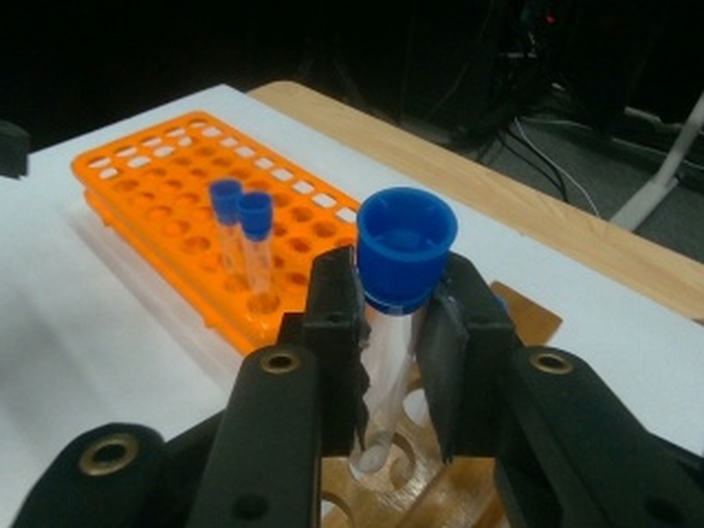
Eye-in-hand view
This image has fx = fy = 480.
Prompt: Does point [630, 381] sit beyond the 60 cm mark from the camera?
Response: no

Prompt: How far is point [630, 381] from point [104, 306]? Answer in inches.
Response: 13.4 in

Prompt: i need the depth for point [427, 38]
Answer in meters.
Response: 1.465 m

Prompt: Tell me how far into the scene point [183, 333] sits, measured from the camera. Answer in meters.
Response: 0.305 m

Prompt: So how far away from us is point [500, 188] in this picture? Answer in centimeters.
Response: 47.3 cm

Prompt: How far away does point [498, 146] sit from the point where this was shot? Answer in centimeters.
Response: 176.4 cm

